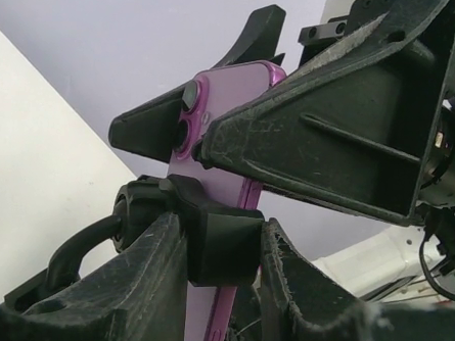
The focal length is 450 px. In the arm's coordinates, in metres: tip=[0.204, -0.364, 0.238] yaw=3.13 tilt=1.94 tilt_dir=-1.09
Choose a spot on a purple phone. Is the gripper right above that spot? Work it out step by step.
Purple phone: at (224, 87)
Going straight down, the gripper lands at: (224, 222)
Offset right in the picture ≈ -0.033 m
Offset up in the picture ≈ 0.048 m
Picture right, in the arm's axes = (cos(yaw), sin(yaw)) = (cos(3.13), sin(3.13)) = (-1.000, 0.012)
Picture up, in the arm's axes = (-sin(yaw), cos(yaw)) = (-0.012, -1.000)
Move = offset right × picture right + offset up × picture up = -0.033 × (-1.000, 0.012) + 0.048 × (-0.012, -1.000) = (0.032, -0.048) m
New position = tip + move = (0.204, -0.364) + (0.032, -0.048) = (0.236, -0.412) m
Length of the move = √(0.032² + (-0.048)²) = 0.058 m
Lined up (within 0.02 m)? 0.058 ≥ 0.02, so no
